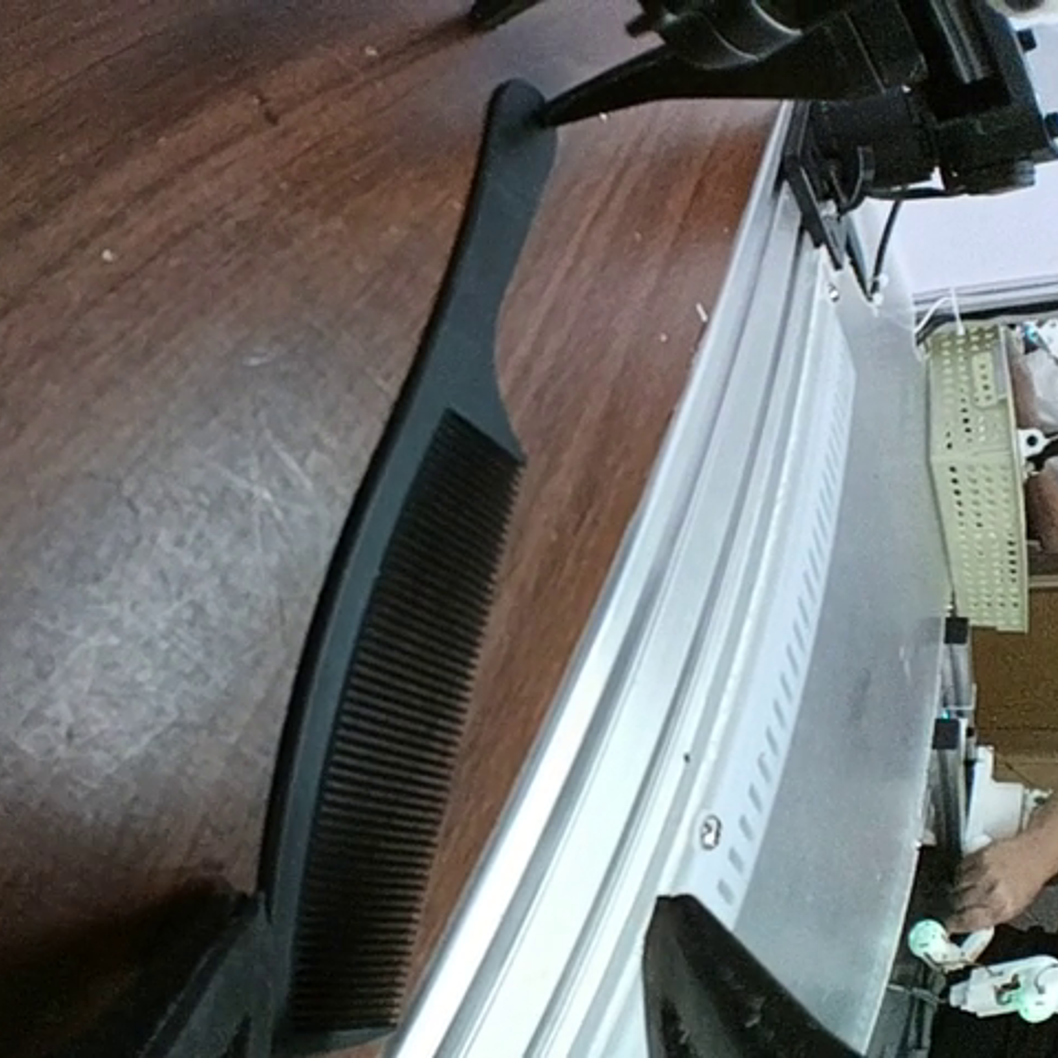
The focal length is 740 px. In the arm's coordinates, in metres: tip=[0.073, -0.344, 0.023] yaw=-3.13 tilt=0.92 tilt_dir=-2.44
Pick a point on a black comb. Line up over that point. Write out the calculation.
Black comb: pixel (305, 975)
Where the gripper would land: (355, 895)
Offset right in the image: about -0.010 m
Offset up in the image: about -0.012 m
Image right, in the arm's axes = (cos(yaw), sin(yaw)) = (cos(-3.13), sin(-3.13)) = (-1.000, -0.012)
Image up, in the arm's axes = (-sin(yaw), cos(yaw)) = (0.012, -1.000)
Move = offset right * image right + offset up * image up = -0.010 * (-1.000, -0.012) + (-0.012) * (0.012, -1.000) = (0.010, 0.012) m
Goal = tip + move = (0.073, -0.344) + (0.010, 0.012) = (0.083, -0.332) m
Length of the move = sqrt(0.010^2 + 0.012^2) = 0.016 m
Lined up already (within 0.02 m)? 0.016 < 0.02, so yes
